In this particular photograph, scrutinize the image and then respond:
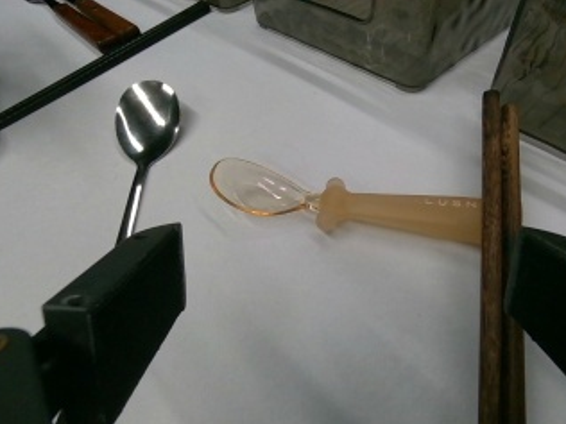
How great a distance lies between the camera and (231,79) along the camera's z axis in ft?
0.83

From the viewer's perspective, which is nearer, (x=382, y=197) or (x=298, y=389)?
(x=298, y=389)

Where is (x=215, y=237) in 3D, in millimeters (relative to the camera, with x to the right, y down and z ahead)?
(-29, 11, 173)

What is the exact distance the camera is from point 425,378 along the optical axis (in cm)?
12.5

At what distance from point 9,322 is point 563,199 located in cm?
23.6

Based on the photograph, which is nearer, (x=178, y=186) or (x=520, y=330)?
(x=520, y=330)

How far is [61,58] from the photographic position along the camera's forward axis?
301mm

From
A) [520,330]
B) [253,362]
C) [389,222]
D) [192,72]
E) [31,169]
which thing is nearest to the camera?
[520,330]

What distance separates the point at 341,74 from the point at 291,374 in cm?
18.3

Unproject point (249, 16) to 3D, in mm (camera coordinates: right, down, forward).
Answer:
(-26, -154, 308)

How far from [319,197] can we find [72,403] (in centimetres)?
12.9

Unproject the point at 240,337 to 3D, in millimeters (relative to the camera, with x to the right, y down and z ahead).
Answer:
(-15, 46, 143)

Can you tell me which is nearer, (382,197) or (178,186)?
(382,197)

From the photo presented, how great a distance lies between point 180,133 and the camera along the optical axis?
0.735 ft

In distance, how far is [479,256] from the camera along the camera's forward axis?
5.91 inches

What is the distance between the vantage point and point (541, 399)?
0.380 ft

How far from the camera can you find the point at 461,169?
0.591 feet

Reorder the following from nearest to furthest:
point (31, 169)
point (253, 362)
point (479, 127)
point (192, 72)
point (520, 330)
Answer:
point (520, 330)
point (253, 362)
point (479, 127)
point (31, 169)
point (192, 72)

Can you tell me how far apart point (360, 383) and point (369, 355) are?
0.01 meters

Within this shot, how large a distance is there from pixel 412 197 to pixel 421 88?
0.10 meters

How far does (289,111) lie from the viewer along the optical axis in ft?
0.73

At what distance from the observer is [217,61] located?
270 millimetres
